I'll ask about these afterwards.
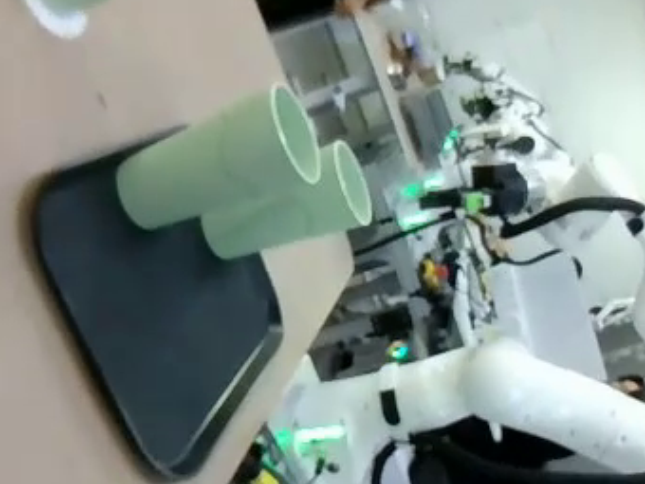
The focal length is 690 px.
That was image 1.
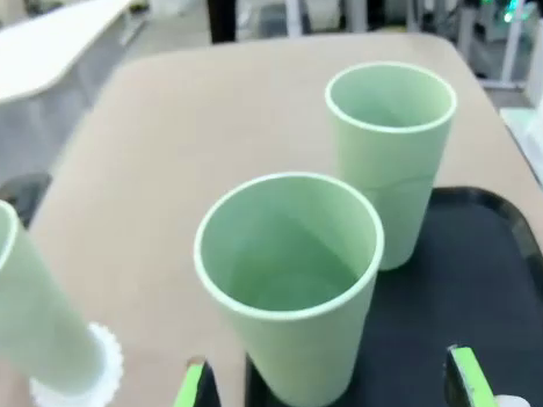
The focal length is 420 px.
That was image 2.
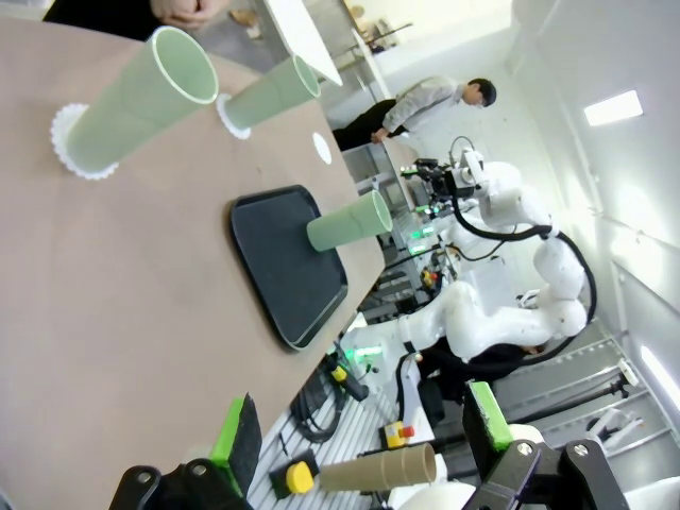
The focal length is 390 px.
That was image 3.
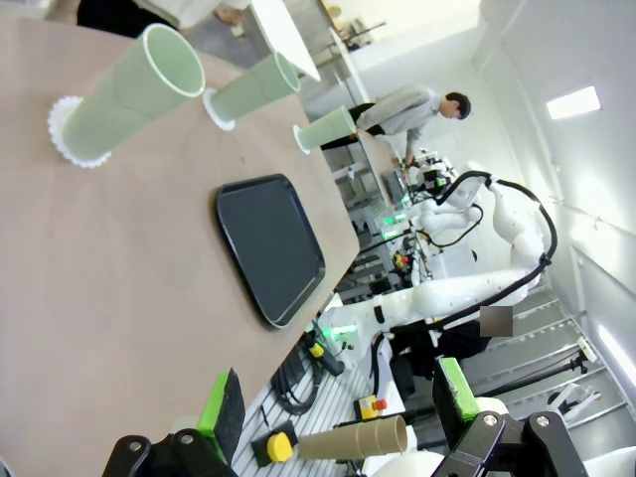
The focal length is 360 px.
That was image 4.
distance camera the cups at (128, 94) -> 28.3 cm
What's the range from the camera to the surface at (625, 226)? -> 231.5 cm
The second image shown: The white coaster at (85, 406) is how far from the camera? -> 30.0 cm
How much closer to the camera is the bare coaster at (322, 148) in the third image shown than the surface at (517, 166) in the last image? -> 363.4 cm
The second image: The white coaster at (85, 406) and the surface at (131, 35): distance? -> 343.5 cm
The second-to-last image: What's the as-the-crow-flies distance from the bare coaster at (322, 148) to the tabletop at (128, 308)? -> 83.5 cm
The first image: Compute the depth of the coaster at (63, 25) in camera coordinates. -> 57.0 cm
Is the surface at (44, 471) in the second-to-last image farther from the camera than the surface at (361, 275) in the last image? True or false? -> false
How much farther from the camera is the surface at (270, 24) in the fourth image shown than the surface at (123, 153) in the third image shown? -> 92.2 cm
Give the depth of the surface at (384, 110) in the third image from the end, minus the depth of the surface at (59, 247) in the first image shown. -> -16.9 cm
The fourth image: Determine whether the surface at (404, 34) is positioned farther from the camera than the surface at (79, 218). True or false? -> true
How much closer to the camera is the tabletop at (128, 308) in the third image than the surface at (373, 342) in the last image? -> 80.6 cm
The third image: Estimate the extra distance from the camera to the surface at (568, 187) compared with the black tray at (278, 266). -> 366.0 cm
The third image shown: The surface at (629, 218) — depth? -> 293.0 cm
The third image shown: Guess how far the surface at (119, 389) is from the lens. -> 31.0 cm
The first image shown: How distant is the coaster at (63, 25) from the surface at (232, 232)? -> 26.1 cm
